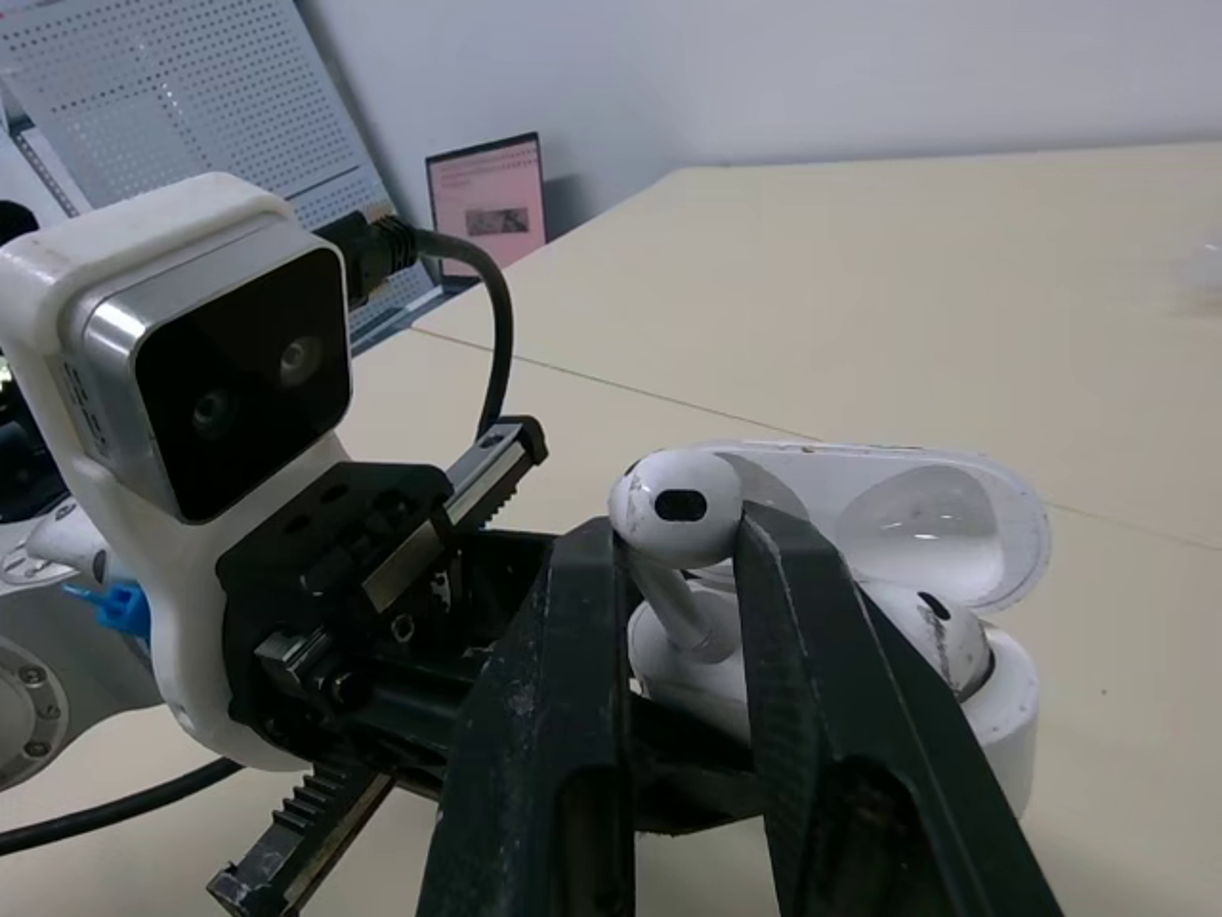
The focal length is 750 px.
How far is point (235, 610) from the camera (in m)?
0.136
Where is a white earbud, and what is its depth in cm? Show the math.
Position in the image: (676, 505)
Endpoints: (675, 451), (675, 646)
Apparent size = 646 − 451 = 195 px
Actual size ≈ 2.7 cm
Distance = focal length × actual size ÷ apparent size = 750 × 2.7 ÷ 195 = 10.4 cm
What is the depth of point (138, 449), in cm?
11.4
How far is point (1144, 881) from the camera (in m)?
0.175
